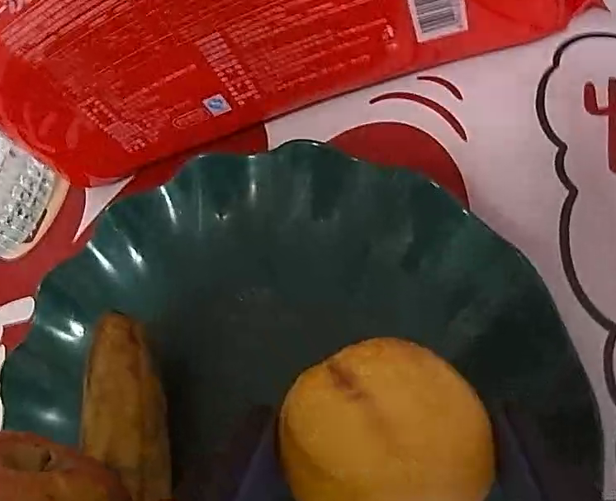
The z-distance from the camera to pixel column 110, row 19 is 6.3 in.
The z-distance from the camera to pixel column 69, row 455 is 5.5 in.
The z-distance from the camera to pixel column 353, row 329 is 6.4 in.
